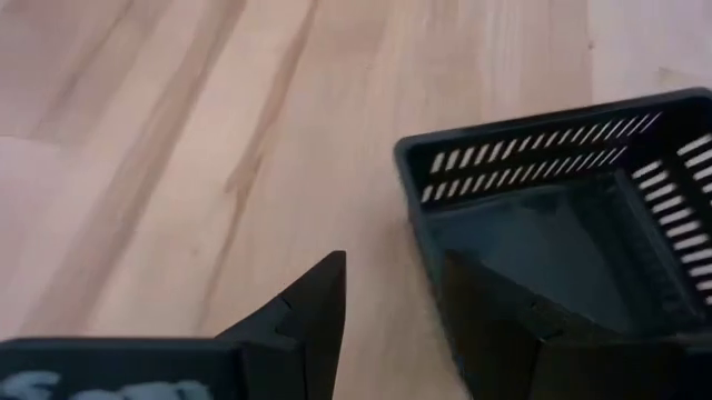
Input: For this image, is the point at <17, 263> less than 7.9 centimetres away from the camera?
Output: no
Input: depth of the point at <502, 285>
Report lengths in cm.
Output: 8.0 centimetres
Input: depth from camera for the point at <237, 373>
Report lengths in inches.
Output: 1.4 inches
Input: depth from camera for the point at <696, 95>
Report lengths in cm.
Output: 15.7 centimetres
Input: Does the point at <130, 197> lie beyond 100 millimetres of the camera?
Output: yes
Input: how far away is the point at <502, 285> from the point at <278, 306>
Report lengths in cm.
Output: 4.9 centimetres
